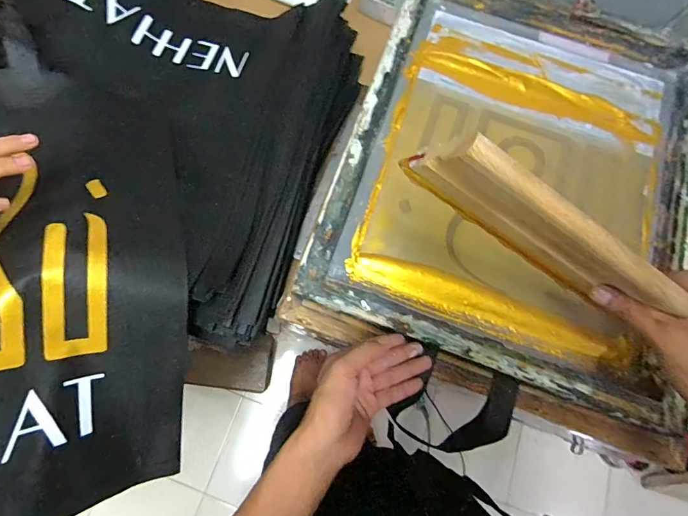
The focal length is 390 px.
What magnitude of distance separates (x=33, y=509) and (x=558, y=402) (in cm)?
54.6

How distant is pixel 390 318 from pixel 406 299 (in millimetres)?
57

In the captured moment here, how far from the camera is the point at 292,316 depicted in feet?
1.615

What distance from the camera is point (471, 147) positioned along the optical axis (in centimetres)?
27.5

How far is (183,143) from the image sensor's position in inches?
20.79

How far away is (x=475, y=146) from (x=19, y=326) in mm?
428

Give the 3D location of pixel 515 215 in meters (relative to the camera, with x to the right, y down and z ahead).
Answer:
(0.136, -0.035, 0.332)

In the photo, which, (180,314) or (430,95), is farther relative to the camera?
(430,95)

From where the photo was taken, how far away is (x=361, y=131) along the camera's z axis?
51.1 centimetres

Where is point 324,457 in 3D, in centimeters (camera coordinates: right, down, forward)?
(-1.9, 17.7, 35.8)

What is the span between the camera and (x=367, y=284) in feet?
1.660

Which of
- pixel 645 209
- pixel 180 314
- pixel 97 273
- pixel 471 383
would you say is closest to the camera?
pixel 97 273

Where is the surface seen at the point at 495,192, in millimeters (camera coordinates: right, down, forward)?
(114, -51, 310)

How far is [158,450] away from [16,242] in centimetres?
27.0

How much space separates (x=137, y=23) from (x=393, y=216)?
513mm

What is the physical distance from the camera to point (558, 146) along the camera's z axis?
58.5cm

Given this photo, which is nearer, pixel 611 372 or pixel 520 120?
pixel 611 372

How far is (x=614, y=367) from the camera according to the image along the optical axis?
20.12 inches

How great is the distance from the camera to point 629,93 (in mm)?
623

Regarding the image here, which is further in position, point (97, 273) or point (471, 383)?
point (471, 383)

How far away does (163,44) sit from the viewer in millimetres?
616

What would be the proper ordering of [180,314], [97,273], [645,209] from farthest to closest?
1. [645,209]
2. [180,314]
3. [97,273]

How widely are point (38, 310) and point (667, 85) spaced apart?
0.874 m
